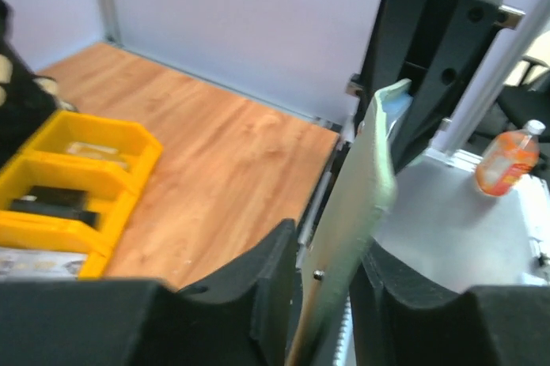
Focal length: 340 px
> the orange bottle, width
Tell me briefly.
Just about 4.2 inches.
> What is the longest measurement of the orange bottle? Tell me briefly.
Roughly 8.1 inches at its longest.
